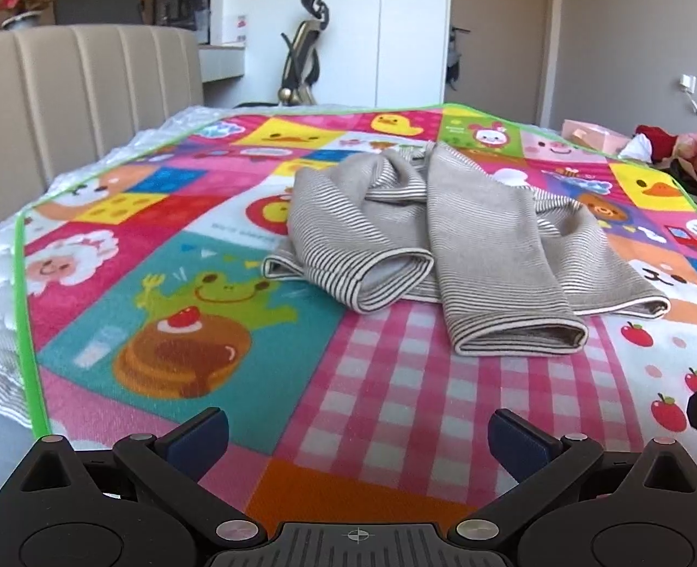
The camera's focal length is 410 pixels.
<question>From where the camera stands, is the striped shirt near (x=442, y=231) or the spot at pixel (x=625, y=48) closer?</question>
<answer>striped shirt near (x=442, y=231)</answer>
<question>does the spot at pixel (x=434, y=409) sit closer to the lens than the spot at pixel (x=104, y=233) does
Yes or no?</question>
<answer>yes</answer>
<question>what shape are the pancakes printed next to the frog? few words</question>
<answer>round, stacked</answer>
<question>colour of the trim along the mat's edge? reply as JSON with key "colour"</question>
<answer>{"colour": "green"}</answer>
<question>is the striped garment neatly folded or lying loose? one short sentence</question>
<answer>It's lying loose and rumpled.</answer>
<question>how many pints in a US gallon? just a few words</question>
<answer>8 pints</answer>
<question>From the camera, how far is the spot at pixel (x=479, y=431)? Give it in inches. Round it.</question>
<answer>7</answer>
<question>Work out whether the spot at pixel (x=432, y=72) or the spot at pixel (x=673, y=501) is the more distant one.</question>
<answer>spot at pixel (x=432, y=72)</answer>
